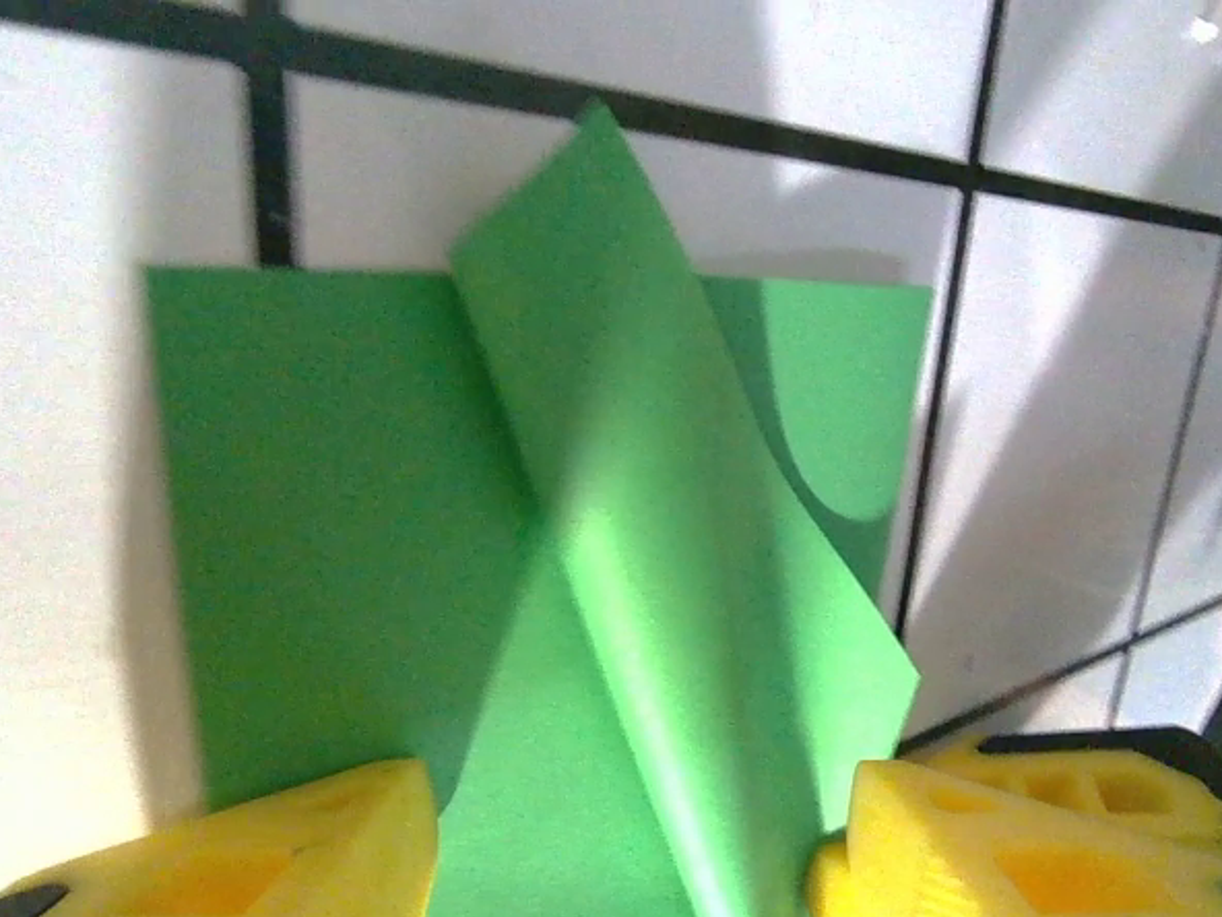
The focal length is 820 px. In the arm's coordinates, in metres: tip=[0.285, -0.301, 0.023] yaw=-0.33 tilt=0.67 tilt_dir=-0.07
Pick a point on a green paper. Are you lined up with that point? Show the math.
Green paper: at (758, 676)
Spot straight below the gripper: (572, 744)
Error right in the picture ≈ 0.027 m
Error up in the picture ≈ 0.003 m
Picture right, in the arm's axes = (cos(yaw), sin(yaw)) = (cos(-0.33), sin(-0.33)) = (0.946, -0.324)
Picture up, in the arm's axes = (-sin(yaw), cos(yaw)) = (0.324, 0.946)
Move = error right × picture right + error up × picture up = 0.027 × (0.946, -0.324) + 0.003 × (0.324, 0.946) = (0.027, -0.006) m
Target = tip + move = (0.285, -0.301) + (0.027, -0.006) = (0.312, -0.307) m
Length of the move = √(0.027² + (-0.006)²) = 0.028 m
Lined up (within 0.02 m)? 0.028 ≥ 0.02, so no
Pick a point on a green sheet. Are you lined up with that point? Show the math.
Green sheet: at (387, 604)
Spot straight below the gripper: (572, 744)
Error right in the picture ≈ -0.022 m
Error up in the picture ≈ 0.024 m
Picture right, in the arm's axes = (cos(yaw), sin(yaw)) = (cos(-0.33), sin(-0.33)) = (0.946, -0.324)
Picture up, in the arm's axes = (-sin(yaw), cos(yaw)) = (0.324, 0.946)
Move = error right × picture right + error up × picture up = -0.022 × (0.946, -0.324) + 0.024 × (0.324, 0.946) = (-0.013, 0.030) m
Target = tip + move = (0.285, -0.301) + (-0.013, 0.030) = (0.272, -0.271) m
Length of the move = √((-0.013)² + 0.030²) = 0.033 m
Lined up (within 0.02 m)? 0.033 ≥ 0.02, so no
